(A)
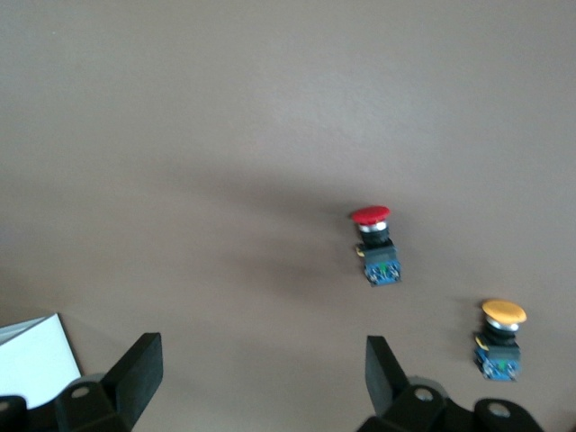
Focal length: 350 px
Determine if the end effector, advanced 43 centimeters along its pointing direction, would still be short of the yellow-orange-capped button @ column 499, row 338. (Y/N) N.
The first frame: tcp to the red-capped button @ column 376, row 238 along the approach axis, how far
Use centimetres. 19.1 centimeters.
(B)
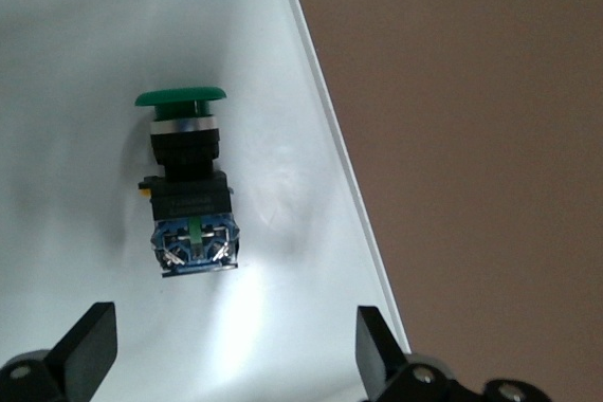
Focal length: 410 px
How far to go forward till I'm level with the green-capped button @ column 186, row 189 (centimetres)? 1.5 centimeters.
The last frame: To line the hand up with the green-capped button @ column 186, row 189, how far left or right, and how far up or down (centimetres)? 2.3 centimeters to the left, then 4.9 centimeters up.
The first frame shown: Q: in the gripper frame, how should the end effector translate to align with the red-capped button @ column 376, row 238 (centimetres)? 10.0 centimeters to the right, then 1.6 centimeters up.
